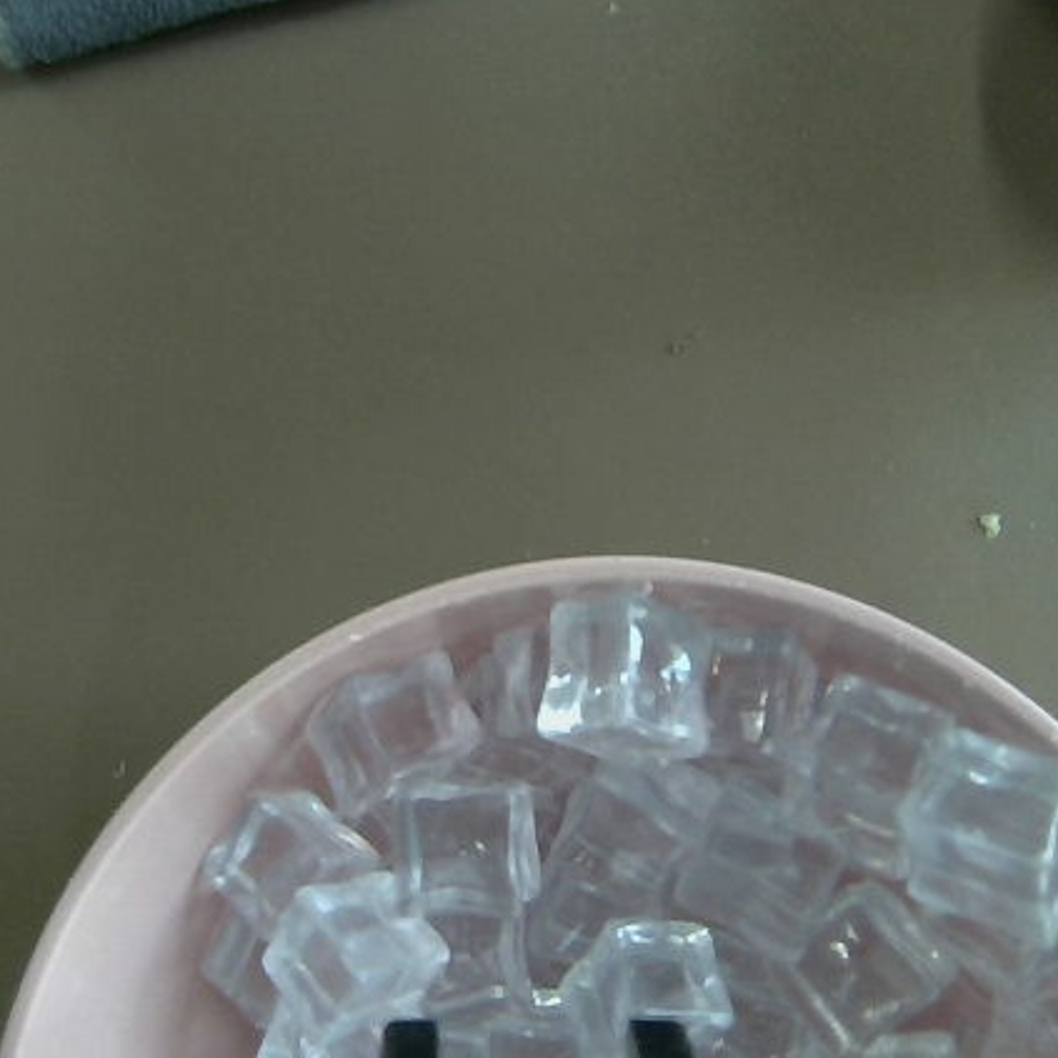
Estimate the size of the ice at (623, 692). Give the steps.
Actual size ≈ 2.9 cm
Endpoints: (621, 761), (627, 596)
Apparent size = sqrt((627 - 621)^2 + (761 - 596)^2) = 165 px
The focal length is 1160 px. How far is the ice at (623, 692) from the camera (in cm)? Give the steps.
Distance = focal length * actual size / apparent size = 1160 * 2.9 / 165 = 20.4 cm
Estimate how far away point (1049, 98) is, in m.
0.290
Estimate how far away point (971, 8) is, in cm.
29.4
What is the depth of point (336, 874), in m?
0.223
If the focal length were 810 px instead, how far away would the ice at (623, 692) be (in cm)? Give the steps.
Distance = focal length * actual size / apparent size = 810 * 2.9 / 165 = 14.2 cm
